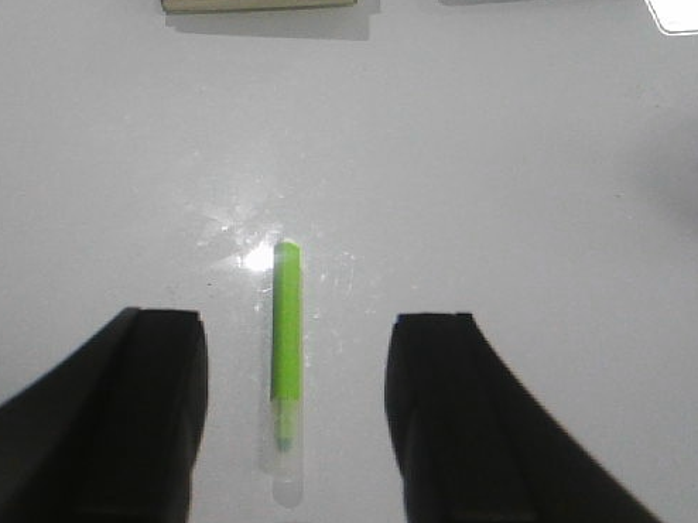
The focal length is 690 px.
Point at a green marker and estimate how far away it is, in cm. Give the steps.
Pixel: (286, 284)
Edges: (286, 241), (286, 475)
Size in the image = 475 - 241 = 234 px
Real size ≈ 12.8 cm
Depth = focal length * real size / size in the image = 690 * 12.8 / 234 = 37.7 cm
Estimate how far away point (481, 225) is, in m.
0.426
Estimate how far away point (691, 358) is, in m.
0.373
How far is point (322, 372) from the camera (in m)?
0.378
